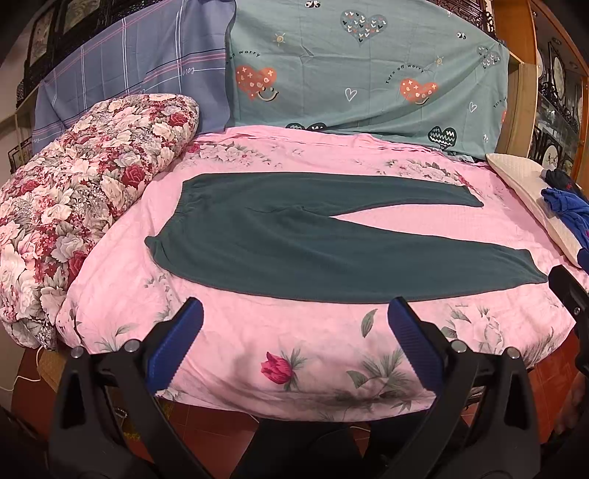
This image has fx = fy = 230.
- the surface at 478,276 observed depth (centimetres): 25
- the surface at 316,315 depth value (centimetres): 22
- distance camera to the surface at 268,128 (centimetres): 71
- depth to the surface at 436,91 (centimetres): 60
